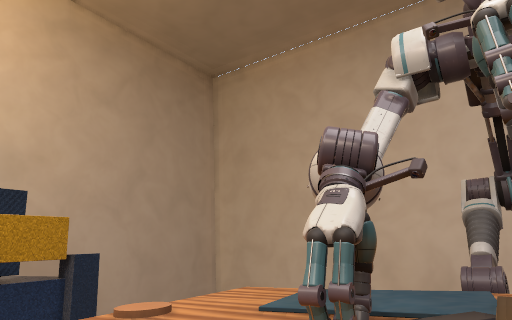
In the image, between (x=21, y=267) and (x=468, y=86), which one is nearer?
(x=468, y=86)

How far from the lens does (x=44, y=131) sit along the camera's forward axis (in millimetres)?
3084

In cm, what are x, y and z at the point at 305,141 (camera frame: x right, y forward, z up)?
(57.7, 420.8, 21.6)

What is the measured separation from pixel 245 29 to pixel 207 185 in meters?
1.997

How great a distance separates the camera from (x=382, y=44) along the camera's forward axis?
12.767ft

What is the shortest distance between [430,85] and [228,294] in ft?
3.075

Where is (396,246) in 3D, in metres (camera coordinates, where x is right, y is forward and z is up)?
(1.349, 3.462, -0.830)

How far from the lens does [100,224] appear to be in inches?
132.90

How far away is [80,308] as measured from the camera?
154.5 centimetres

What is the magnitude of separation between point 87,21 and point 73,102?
0.898 meters

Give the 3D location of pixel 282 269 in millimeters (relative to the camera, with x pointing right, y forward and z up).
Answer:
(300, 4087, -1241)

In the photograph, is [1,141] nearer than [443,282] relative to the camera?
Yes

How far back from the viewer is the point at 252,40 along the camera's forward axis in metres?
4.318

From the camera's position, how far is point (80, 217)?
3.225m

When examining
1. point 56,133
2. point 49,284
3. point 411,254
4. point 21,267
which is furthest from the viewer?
point 411,254

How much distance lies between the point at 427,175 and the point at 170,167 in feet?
9.044

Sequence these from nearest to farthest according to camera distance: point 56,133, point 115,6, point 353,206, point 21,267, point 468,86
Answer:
1. point 353,206
2. point 468,86
3. point 21,267
4. point 56,133
5. point 115,6

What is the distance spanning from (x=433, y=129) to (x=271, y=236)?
2.083 m

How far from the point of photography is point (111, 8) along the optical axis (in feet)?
11.959

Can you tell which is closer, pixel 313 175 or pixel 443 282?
pixel 313 175

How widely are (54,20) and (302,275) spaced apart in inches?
139.06

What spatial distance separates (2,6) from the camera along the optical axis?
2.966 meters

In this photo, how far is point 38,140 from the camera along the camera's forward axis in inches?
119.29
